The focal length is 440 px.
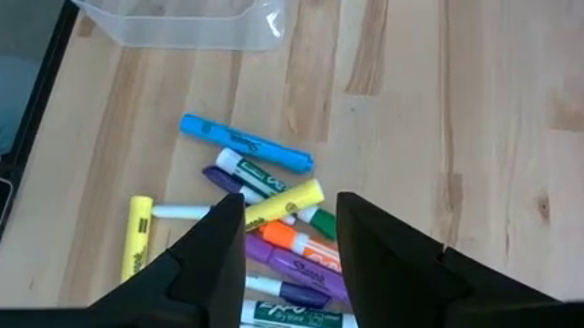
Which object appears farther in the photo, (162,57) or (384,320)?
(162,57)

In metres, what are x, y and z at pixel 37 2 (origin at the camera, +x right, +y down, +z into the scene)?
(-0.919, -0.584, 1.482)

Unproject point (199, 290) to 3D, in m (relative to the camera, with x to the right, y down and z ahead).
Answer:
(-0.013, 0.018, 0.061)

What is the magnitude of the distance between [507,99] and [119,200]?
34.5cm

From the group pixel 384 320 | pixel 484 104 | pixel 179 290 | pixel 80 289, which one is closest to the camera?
pixel 179 290

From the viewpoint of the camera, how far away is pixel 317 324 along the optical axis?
32.2 centimetres

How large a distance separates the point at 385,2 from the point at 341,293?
272 mm

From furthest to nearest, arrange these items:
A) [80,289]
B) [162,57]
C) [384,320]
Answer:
[162,57] → [80,289] → [384,320]

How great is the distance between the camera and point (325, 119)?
38.9 cm

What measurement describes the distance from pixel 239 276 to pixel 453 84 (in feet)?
1.145

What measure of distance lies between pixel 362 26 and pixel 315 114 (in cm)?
10.1

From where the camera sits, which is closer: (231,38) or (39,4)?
(231,38)

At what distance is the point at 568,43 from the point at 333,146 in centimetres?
22.7

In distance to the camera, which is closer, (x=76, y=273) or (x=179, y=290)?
(x=179, y=290)

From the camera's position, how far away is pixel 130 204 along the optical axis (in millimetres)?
359

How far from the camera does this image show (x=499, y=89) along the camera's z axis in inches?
15.27

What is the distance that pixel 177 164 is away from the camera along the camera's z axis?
0.383m

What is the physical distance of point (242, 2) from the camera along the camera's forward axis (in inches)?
17.03

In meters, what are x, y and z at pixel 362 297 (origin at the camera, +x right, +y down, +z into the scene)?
(0.014, 0.027, 0.091)

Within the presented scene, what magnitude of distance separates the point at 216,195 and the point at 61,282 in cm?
14.8

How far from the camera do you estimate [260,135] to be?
15.25 inches

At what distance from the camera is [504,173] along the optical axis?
0.365m

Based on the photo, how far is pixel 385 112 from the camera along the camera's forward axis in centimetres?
38.7
